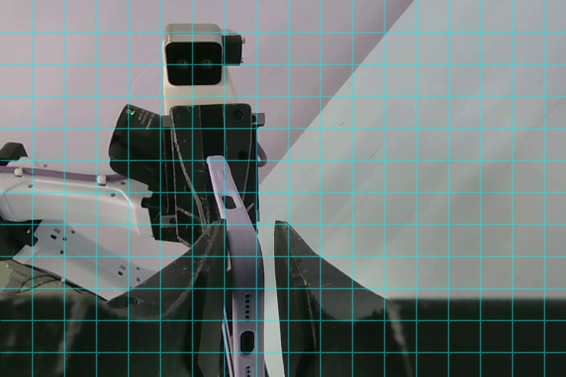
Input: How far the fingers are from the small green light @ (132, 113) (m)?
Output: 0.266 metres
